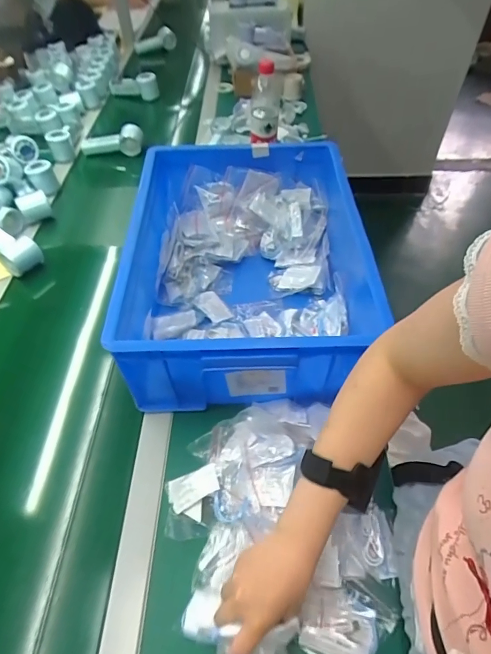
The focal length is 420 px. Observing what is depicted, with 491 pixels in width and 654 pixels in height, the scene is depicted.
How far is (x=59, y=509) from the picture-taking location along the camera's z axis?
999mm

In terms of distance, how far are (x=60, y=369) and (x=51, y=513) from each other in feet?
1.13

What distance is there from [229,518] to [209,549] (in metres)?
0.04

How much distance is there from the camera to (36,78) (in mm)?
1275

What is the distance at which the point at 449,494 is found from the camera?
34.1 cm

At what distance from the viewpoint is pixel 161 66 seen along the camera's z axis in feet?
5.15

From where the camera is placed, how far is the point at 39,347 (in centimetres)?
101.4

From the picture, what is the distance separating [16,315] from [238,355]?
0.71 meters

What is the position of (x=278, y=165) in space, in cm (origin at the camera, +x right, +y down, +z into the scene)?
(6.2, -29.9, 77.7)

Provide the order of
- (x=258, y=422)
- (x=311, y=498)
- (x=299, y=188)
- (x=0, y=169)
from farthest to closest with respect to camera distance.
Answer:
(x=0, y=169), (x=299, y=188), (x=258, y=422), (x=311, y=498)

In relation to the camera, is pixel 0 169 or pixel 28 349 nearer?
pixel 0 169

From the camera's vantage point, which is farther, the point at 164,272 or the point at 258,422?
the point at 164,272

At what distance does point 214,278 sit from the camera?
76.4 cm

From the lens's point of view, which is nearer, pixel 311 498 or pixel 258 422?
pixel 311 498

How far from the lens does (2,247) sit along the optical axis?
77.4 centimetres

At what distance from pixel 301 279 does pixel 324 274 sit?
4.2 cm

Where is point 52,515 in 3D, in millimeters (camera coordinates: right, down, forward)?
(-458, 448, 988)

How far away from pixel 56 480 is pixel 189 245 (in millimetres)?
677

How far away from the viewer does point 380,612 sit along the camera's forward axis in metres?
0.44

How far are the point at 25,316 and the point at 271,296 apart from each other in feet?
2.00

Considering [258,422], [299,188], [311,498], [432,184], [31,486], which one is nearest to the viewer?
[311,498]

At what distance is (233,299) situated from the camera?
28.94 inches

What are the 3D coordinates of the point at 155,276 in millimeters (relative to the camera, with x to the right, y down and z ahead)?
(-154, -88, 721)
